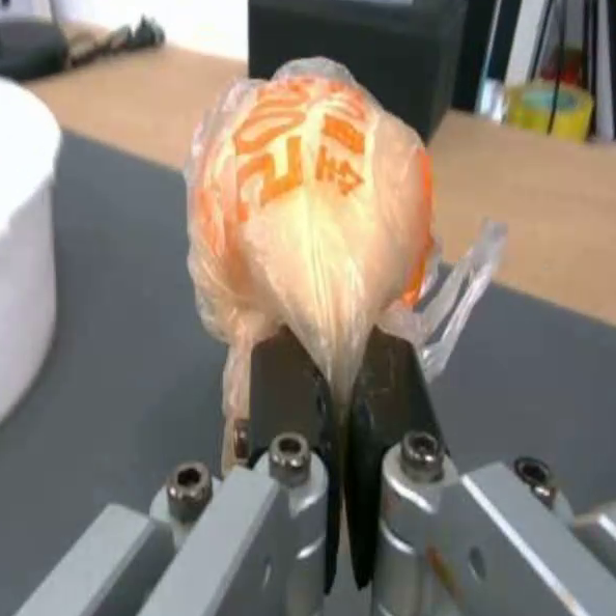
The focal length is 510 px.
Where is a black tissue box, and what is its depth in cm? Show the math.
Position in the image: (354, 46)
Endpoints: (248, 36), (457, 65)
Size in pixels = sqrt((457 - 248)^2 + (65 - 36)^2) = 211 px
Actual size ≈ 21.4 cm
Distance = focal length * actual size / size in pixels = 510 * 21.4 / 211 = 51.7 cm
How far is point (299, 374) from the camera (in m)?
0.11
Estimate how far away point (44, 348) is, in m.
0.28
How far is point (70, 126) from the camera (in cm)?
47.8
